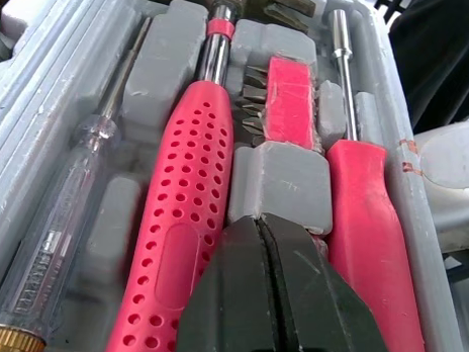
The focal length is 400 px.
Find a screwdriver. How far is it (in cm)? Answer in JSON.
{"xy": [366, 244], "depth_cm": 10.3}
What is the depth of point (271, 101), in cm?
13.1
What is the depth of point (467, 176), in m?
0.250
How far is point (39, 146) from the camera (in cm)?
9.9
